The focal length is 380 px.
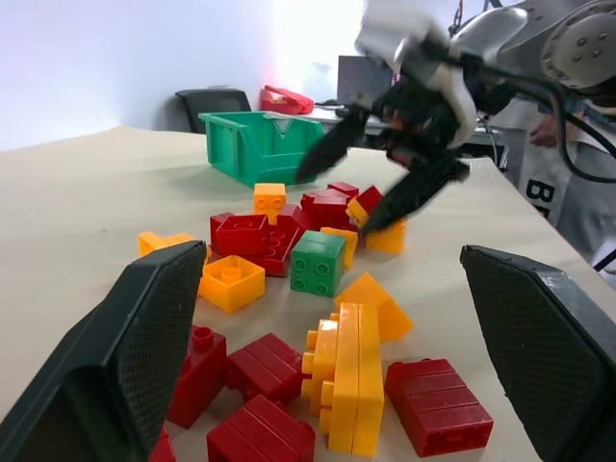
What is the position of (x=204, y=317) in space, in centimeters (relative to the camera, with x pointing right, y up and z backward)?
(-6.4, -5.3, -23.9)

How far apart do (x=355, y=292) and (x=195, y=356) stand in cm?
11.1

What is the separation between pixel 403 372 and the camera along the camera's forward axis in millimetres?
178

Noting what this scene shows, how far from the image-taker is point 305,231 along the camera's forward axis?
30.9cm

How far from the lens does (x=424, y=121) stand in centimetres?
25.1

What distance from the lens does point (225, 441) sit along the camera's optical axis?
0.139 metres

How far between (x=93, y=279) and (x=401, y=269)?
236 millimetres

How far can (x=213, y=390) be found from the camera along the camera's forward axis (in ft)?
0.574

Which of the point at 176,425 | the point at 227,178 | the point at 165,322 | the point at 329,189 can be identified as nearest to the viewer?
the point at 165,322

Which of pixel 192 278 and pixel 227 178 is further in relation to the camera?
pixel 227 178

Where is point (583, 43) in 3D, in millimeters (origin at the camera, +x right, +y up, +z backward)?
(180, 123, -242)

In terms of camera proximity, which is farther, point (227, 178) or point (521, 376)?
point (227, 178)

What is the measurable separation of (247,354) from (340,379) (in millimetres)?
53

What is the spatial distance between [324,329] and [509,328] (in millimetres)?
111

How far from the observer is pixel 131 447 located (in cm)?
6.5

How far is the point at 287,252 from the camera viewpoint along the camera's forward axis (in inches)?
11.20

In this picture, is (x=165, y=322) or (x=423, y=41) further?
(x=423, y=41)

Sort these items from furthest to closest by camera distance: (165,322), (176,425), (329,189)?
(329,189), (176,425), (165,322)

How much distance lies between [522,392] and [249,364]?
127 millimetres

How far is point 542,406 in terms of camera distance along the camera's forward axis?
0.069 metres

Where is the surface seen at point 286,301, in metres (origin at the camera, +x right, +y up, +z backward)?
(-0.014, -0.047, -0.258)

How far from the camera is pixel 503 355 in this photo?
81 millimetres

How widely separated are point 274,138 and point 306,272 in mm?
381
